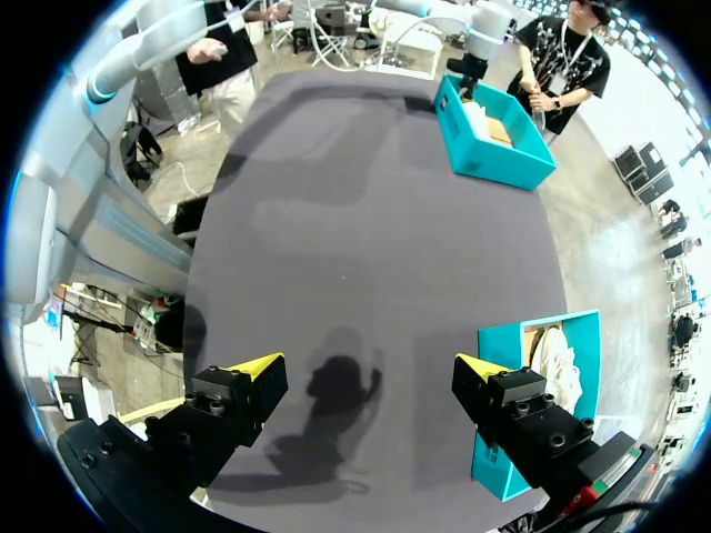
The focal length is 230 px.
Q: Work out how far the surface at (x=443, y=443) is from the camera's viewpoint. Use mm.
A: around 379 millimetres
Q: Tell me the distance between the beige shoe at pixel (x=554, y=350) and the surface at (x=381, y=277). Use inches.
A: around 17.0 inches
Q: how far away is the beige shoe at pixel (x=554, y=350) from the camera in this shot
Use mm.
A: around 382 millimetres
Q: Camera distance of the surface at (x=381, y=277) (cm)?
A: around 46.5 centimetres
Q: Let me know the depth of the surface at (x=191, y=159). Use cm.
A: around 137.7 centimetres
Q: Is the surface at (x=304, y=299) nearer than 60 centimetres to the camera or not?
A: yes
